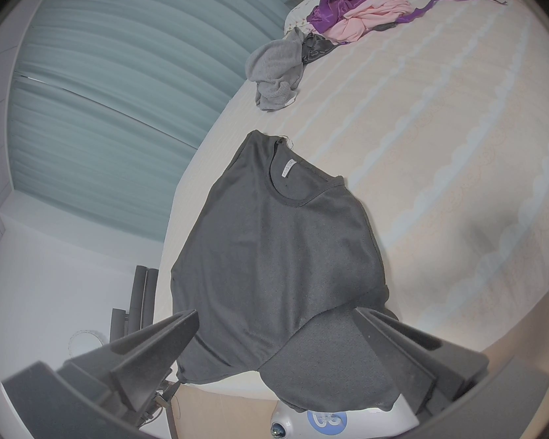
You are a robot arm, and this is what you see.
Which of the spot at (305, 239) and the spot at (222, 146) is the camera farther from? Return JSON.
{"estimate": "spot at (222, 146)"}

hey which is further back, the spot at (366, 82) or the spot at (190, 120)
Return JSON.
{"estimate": "spot at (190, 120)"}

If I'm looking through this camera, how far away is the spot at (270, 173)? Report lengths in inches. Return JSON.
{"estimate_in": 12.1}

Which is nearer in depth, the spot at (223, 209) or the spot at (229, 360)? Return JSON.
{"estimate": "spot at (229, 360)"}

